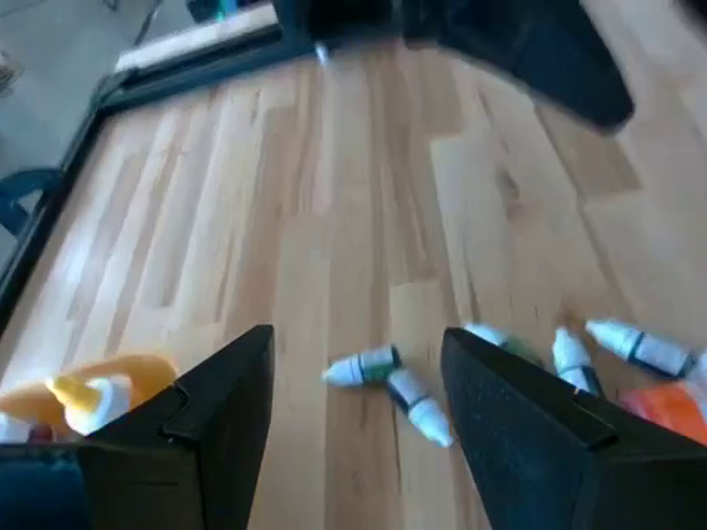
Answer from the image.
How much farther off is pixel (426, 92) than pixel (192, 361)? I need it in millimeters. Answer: 115
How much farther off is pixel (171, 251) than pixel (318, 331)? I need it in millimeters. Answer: 94
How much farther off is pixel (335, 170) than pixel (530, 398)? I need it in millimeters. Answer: 357
